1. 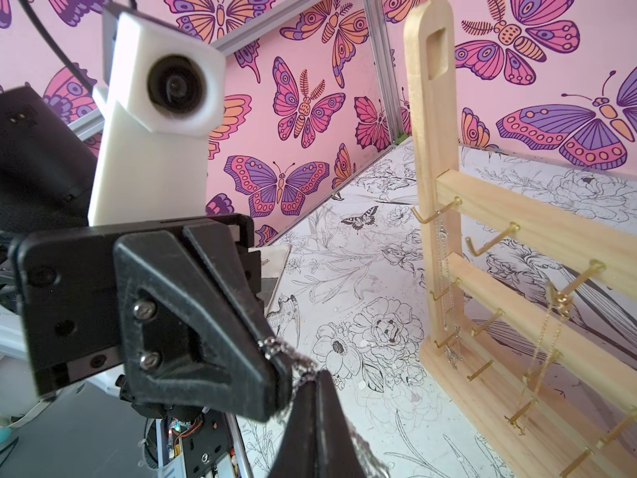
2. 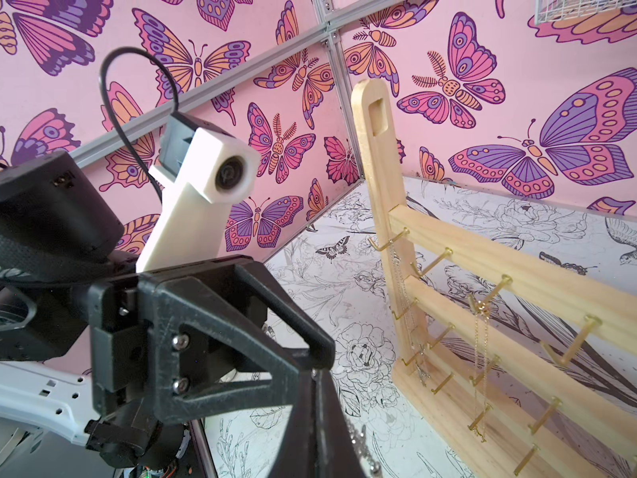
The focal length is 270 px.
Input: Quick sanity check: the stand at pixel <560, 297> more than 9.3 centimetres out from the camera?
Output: yep
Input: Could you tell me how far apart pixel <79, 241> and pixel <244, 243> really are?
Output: 59.2 centimetres
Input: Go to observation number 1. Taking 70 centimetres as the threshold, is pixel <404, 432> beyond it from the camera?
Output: nope
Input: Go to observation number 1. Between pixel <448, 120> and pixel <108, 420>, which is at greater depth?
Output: pixel <108, 420>
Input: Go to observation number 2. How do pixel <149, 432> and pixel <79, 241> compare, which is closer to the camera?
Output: pixel <79, 241>
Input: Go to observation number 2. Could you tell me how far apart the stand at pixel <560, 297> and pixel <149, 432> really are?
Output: 48.1 centimetres
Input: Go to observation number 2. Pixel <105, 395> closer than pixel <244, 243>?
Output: yep
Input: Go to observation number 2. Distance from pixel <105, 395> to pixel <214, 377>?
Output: 5.0 centimetres
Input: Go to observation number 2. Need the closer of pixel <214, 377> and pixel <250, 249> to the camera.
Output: pixel <214, 377>
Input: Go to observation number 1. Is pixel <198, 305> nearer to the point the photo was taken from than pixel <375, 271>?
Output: yep
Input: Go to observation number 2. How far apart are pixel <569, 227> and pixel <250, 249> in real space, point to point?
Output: 70.7 centimetres
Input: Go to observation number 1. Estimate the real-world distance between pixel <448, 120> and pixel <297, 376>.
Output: 17.9 centimetres
